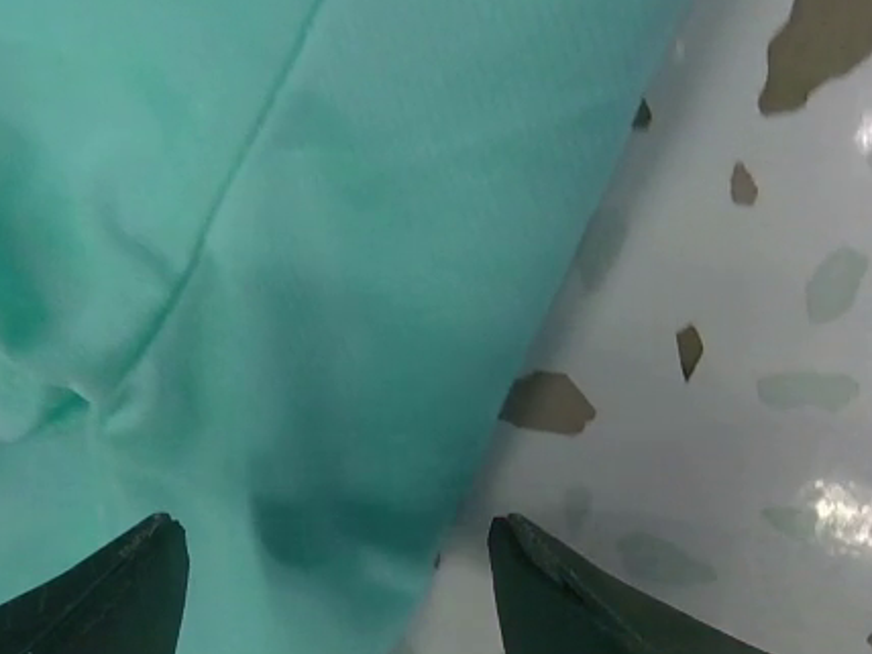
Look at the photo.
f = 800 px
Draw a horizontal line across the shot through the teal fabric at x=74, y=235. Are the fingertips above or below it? Below
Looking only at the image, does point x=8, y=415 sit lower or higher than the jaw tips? Higher
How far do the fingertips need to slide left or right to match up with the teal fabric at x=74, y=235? Left 5.0 cm
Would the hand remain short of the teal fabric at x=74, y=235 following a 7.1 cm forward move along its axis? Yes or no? No
